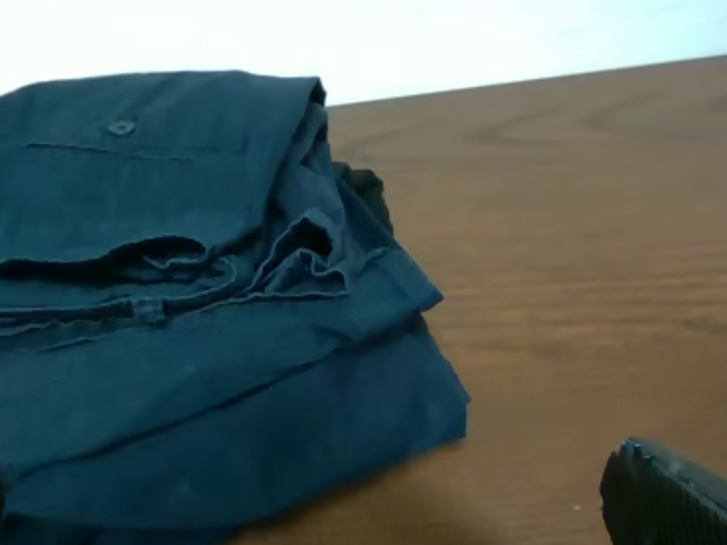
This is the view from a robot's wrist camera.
Can you tell how far the surface at (182,131) is from the camera (centimeters)? 33.0
How long would a straight line from the surface at (182,131) to the surface at (40,245) be (centimeters)? 10.8
The surface at (291,389) is how far from the camera (centimeters)? 24.4
Please identify which of the surface at (637,277) and the surface at (40,245) is nearest the camera. surface at (40,245)
